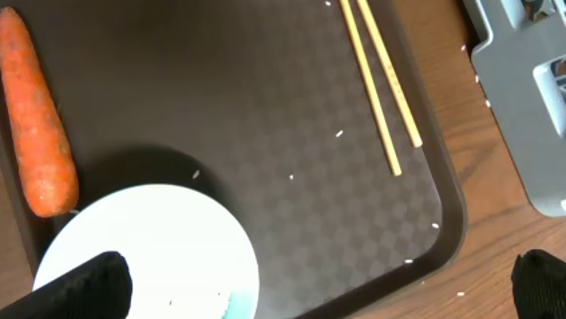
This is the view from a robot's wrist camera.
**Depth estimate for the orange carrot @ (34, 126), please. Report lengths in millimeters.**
259 mm

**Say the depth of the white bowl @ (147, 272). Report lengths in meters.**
0.273 m

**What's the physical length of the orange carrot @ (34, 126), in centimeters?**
13.5 cm

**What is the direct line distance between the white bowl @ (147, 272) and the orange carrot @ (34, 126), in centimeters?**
11.3 cm

